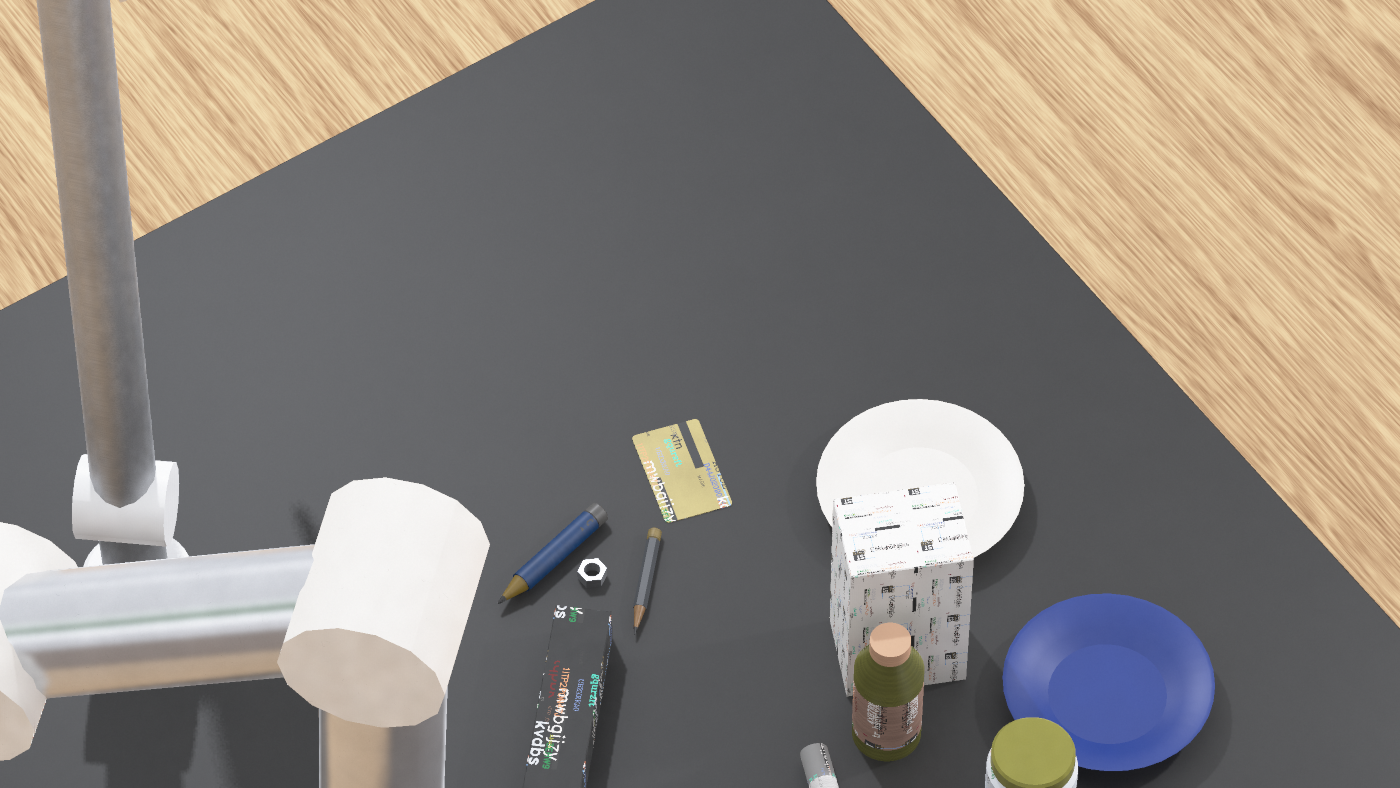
Please report the distance between the lens and the pencil seen at column 646, row 575. 4.20 m
camera to the card seen at column 682, row 470 distance pls 4.27 m
Estimate the camera's range to the spot at column 907, row 577. 4.03 m
Could you estimate how far the marker seen at column 555, row 551 is from the camera? 4.20 m
From the camera, how far is the spot at column 367, row 610? 3.40 m
What's the camera's distance to the spot at column 1391, row 626? 4.18 m
Which is farther away in this picture, the spot at column 1141, row 707 or the spot at column 135, row 657? The spot at column 1141, row 707
